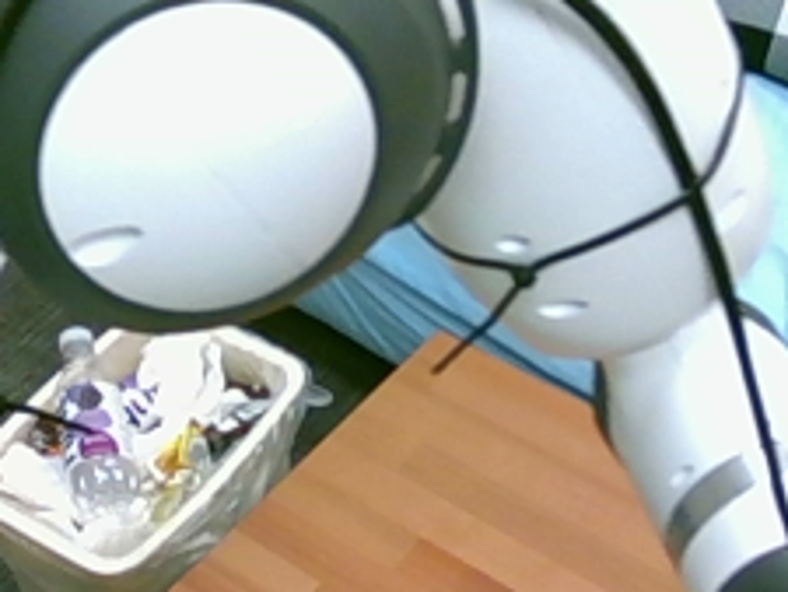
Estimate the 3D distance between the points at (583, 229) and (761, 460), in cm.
21.6
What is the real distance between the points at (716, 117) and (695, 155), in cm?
1.5
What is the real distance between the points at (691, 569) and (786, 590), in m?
0.046
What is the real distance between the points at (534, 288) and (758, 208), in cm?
7.4
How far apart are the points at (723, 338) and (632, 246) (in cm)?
25.0
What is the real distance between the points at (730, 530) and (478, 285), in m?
0.207
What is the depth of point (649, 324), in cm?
43.7
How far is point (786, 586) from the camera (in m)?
0.572
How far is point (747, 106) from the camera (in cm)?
41.9
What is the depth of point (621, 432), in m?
0.659
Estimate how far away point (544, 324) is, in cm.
44.3
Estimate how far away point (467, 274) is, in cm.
44.6
